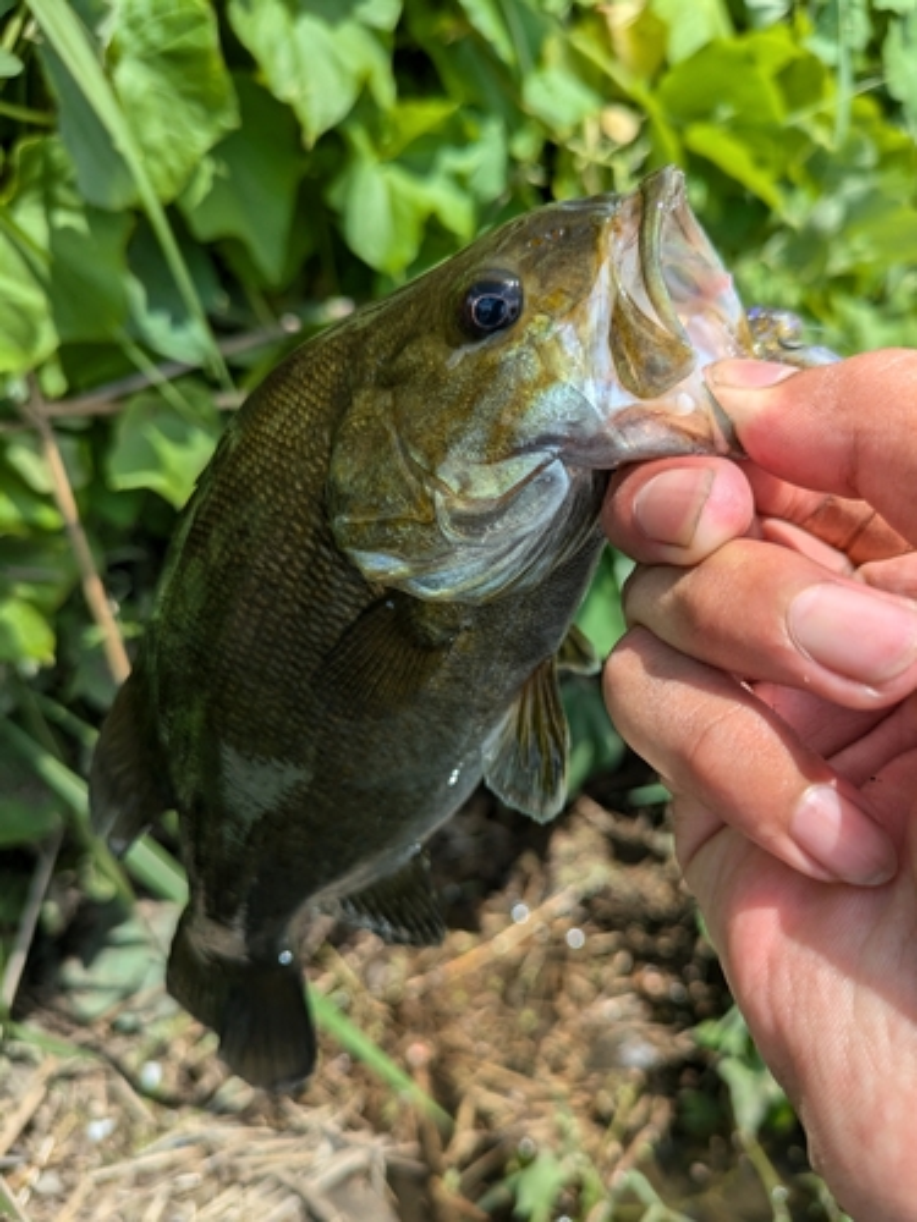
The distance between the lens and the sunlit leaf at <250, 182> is 38.2 centimeters.
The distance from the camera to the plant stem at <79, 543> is 40.4 centimeters.
